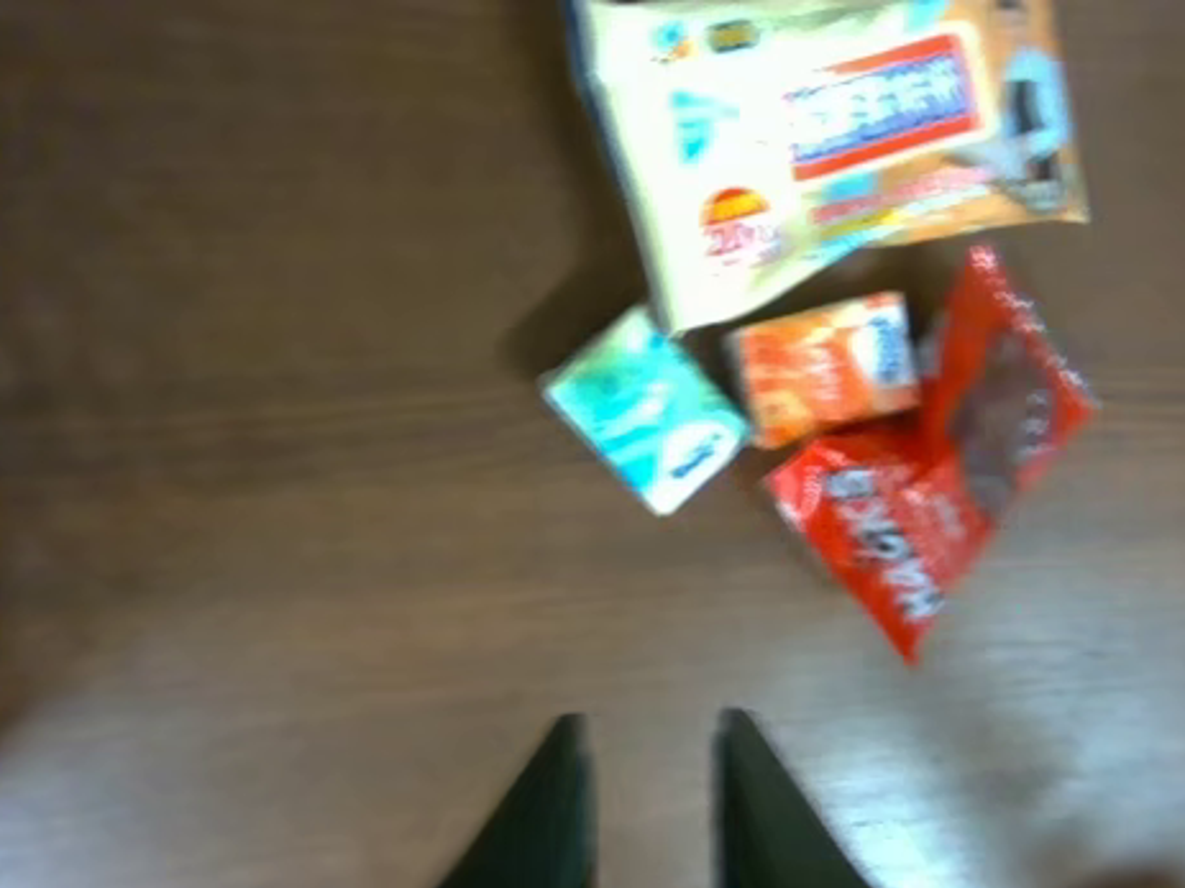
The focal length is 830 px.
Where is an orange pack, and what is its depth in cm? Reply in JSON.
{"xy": [825, 359], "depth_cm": 35.4}
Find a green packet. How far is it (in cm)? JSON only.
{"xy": [633, 395], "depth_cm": 33.8}
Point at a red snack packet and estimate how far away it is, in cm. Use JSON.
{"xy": [894, 495], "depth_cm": 34.6}
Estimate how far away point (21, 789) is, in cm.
32.6
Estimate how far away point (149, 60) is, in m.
0.31
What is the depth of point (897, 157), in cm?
34.7
